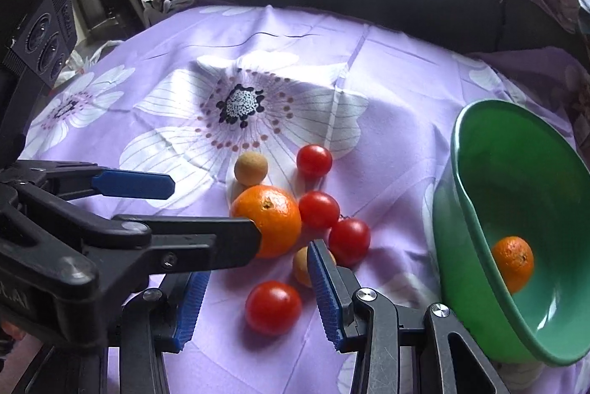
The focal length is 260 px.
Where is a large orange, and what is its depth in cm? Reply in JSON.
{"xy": [268, 206], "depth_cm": 14.7}
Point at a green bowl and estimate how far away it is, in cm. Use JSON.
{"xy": [482, 189], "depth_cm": 17.1}
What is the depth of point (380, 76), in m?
0.282
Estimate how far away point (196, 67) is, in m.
0.285
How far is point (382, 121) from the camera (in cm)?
20.4
